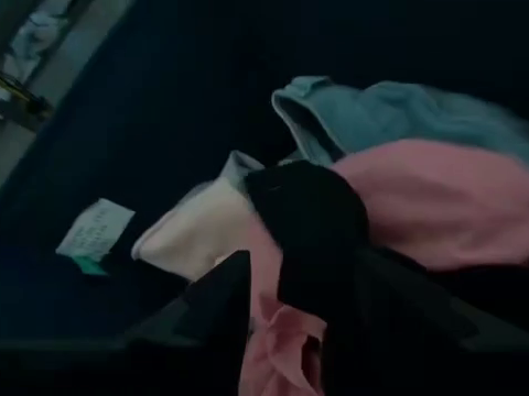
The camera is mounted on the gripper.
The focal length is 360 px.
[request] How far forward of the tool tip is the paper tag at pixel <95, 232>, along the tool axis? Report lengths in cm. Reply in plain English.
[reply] Along the tool axis, the paper tag at pixel <95, 232> sits beyond the tool tip by 14cm.
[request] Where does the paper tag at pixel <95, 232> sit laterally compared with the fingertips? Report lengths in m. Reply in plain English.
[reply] To line the gripper up with the paper tag at pixel <95, 232>, it needs to move 0.14m to the left.
